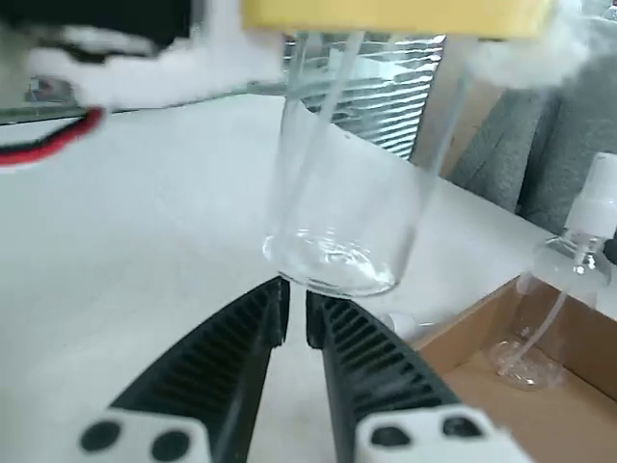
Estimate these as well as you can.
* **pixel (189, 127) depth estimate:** 603 millimeters
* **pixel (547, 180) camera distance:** 490 millimeters
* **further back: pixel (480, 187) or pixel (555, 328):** pixel (480, 187)
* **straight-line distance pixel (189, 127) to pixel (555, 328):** 505 millimeters
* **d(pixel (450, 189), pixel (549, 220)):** 122 millimeters
